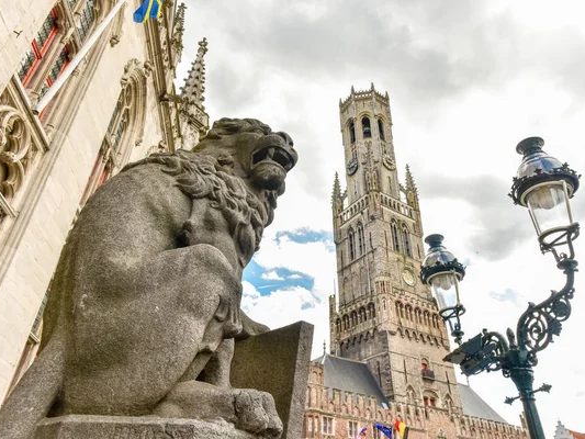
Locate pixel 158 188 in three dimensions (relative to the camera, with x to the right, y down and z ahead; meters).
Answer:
(-0.73, -0.17, 2.19)

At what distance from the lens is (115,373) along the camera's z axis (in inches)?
64.6

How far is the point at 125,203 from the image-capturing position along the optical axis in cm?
207

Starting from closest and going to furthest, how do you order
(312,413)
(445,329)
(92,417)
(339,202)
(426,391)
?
(92,417) → (312,413) → (426,391) → (445,329) → (339,202)

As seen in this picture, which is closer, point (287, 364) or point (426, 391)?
point (287, 364)

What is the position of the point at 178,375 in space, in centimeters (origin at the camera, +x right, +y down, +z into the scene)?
(-47, 65, 167)

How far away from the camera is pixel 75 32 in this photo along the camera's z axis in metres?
7.74

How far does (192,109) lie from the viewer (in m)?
16.9

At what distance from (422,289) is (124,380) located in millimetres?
49590

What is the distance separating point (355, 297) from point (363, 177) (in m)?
17.8

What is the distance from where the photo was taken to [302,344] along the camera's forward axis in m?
2.12

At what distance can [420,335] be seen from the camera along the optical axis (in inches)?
1699

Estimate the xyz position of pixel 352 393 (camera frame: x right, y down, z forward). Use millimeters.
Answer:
(5140, 14770, 33919)

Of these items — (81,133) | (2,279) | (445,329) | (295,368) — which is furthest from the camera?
(445,329)

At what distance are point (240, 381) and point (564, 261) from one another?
3974 mm

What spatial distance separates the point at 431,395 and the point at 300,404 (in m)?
43.6

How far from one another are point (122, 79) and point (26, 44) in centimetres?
423

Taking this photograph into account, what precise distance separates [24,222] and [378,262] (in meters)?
43.7

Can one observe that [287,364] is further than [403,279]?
No

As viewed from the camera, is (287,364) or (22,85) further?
(22,85)

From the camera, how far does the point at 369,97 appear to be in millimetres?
66900

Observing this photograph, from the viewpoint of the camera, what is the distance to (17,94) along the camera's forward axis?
19.5 feet

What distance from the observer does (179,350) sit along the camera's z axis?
5.57 feet
